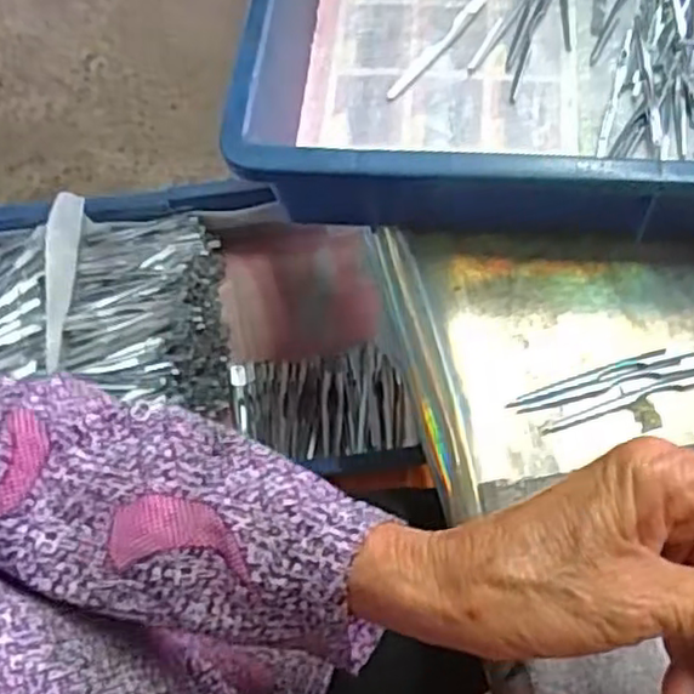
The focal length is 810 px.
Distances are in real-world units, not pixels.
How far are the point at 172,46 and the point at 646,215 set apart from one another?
3.819 feet

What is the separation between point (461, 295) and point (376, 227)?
6.2 centimetres

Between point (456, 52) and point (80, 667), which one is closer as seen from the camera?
point (80, 667)

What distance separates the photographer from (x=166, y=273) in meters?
0.753

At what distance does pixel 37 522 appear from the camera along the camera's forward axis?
0.935 ft

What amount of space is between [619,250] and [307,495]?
0.848ft

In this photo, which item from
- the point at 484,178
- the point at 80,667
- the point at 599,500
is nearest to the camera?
the point at 599,500

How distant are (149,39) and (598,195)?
120.3cm

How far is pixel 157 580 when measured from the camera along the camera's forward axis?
27.1cm

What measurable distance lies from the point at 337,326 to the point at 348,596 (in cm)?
54.1

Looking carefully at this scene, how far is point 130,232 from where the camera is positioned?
807mm

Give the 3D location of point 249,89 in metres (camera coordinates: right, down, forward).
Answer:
(-0.045, -0.129, 0.426)

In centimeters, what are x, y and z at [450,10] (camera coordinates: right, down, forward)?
(7.0, -21.9, 53.4)

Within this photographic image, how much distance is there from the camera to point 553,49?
1.680 ft

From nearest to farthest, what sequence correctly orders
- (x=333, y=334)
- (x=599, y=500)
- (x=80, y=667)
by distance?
(x=599, y=500), (x=80, y=667), (x=333, y=334)

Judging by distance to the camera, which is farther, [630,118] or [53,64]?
[53,64]

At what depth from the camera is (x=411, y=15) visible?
0.539 meters

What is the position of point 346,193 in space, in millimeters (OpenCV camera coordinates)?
(2, -78, 425)

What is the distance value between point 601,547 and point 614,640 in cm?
2.5

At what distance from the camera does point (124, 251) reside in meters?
0.799

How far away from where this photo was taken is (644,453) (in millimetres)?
220

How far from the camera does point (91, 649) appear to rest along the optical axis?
0.279 m
